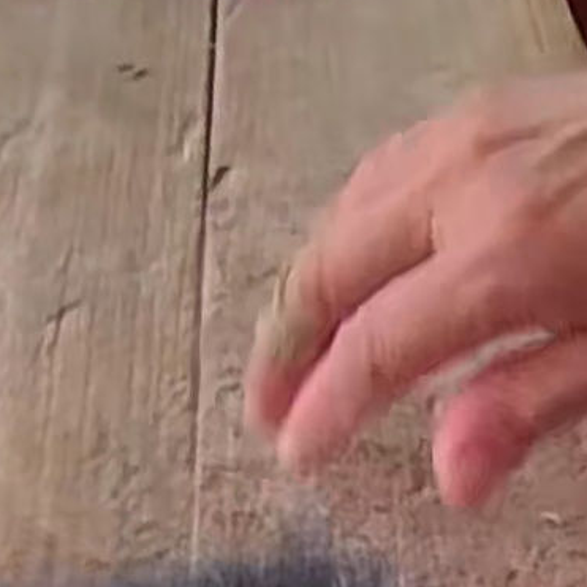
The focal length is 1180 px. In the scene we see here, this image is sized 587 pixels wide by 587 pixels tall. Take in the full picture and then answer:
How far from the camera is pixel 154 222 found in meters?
0.393

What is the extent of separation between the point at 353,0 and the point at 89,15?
107 mm

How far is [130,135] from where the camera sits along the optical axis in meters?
0.425

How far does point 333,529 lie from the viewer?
311 millimetres

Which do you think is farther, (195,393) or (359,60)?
(359,60)

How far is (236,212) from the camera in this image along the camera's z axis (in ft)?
1.303

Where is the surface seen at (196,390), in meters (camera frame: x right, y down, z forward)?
(-0.028, 0.028, 0.346)

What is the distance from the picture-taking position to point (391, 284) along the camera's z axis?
26.6cm

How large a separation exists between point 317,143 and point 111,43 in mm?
102

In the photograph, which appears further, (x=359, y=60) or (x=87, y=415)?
(x=359, y=60)

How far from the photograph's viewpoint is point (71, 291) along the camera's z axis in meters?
0.371

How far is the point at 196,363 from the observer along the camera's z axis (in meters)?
0.353

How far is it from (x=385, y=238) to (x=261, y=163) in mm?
148

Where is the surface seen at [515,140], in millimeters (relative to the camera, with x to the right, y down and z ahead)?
(49, -34, 259)

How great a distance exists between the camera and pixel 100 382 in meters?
0.347

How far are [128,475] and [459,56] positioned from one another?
21.9 cm

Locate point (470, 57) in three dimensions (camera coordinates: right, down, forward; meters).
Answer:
(0.068, -0.090, 0.451)

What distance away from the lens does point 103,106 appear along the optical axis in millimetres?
436

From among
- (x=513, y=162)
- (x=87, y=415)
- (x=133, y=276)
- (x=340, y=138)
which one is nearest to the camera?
(x=513, y=162)

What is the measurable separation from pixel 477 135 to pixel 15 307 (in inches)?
6.78

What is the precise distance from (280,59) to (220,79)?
27 mm

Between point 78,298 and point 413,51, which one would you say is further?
point 413,51

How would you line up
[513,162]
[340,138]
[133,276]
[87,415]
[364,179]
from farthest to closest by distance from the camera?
[340,138] → [133,276] → [87,415] → [364,179] → [513,162]
